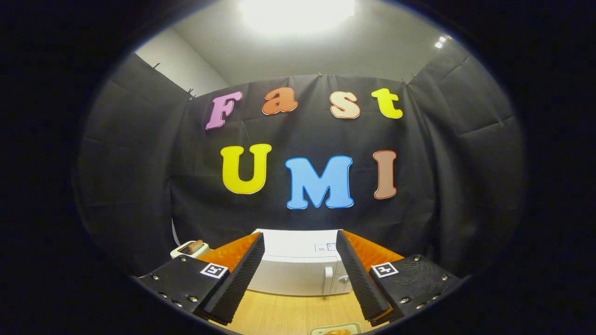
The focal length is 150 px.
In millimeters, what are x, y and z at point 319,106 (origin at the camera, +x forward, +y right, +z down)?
(818, 102, -456)

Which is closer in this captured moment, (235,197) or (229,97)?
(235,197)

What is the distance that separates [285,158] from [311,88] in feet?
1.878

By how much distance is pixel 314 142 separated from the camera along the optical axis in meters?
0.784

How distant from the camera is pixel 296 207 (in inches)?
29.26

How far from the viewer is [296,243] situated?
1.672 ft

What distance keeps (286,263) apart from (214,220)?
614mm

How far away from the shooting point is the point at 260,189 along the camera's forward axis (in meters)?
0.771

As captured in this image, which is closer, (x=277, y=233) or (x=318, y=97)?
(x=277, y=233)

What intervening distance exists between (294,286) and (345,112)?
0.985 m

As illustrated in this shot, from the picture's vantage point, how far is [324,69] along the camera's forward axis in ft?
5.468

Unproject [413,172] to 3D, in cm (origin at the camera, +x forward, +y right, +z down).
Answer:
(71.3, 64.7, -0.7)

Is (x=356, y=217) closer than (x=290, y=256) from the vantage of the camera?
No

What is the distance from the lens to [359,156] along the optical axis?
756mm

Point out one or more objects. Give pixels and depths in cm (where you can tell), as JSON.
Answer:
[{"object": "white toaster", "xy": [188, 248], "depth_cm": 45.9}, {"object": "wooden table", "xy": [288, 314]}, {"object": "white microwave", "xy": [298, 264], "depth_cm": 37.4}, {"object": "round knob", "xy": [344, 278], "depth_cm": 34.8}, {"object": "pale plate", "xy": [316, 331]}]

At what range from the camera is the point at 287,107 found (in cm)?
83.2

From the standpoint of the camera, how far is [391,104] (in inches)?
30.98

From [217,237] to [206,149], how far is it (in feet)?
2.063
